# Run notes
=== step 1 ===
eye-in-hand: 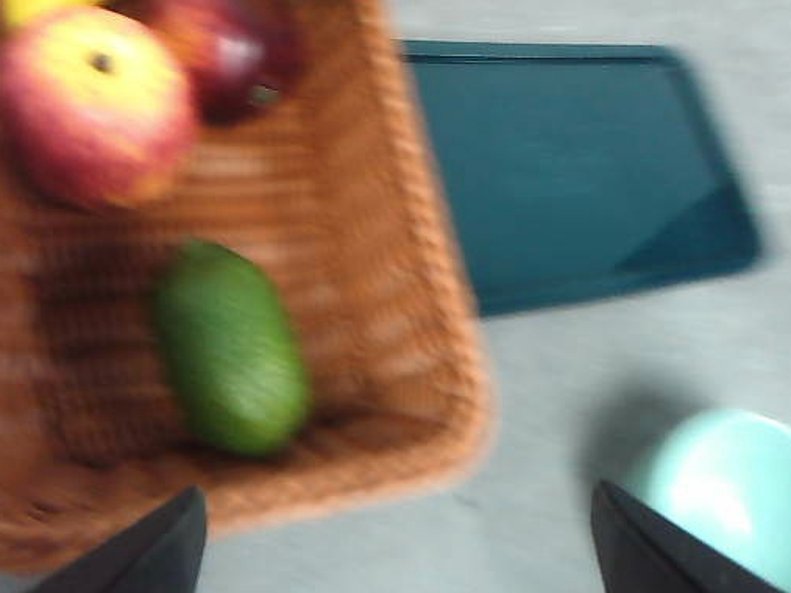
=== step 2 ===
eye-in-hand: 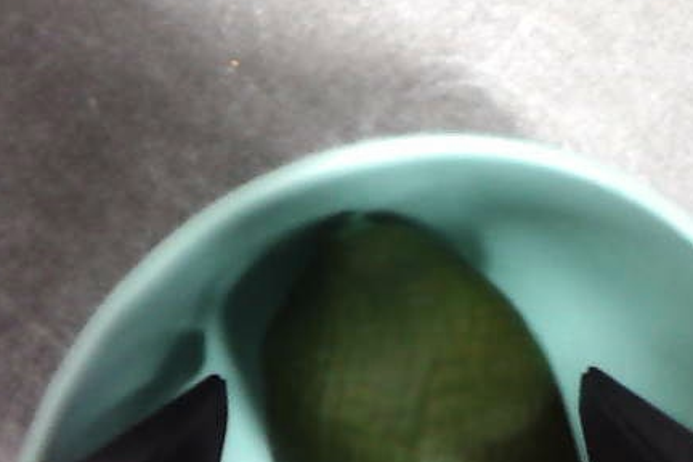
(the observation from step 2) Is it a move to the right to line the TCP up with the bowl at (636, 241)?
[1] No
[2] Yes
2
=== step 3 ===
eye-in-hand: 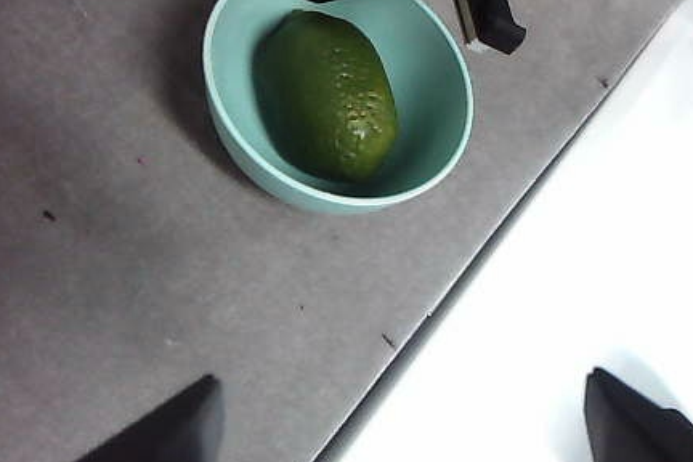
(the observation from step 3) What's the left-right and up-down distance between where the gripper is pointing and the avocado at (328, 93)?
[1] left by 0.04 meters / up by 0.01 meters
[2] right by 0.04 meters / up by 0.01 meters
1
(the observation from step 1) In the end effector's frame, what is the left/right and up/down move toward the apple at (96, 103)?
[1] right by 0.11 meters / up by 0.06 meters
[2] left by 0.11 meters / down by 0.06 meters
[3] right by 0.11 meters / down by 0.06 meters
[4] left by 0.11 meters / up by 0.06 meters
4
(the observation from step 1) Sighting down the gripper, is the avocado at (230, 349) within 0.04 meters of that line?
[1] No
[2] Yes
1
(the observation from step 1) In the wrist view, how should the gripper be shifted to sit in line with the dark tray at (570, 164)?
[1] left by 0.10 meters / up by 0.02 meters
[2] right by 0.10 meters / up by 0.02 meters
2
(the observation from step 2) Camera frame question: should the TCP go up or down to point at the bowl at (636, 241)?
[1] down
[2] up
2
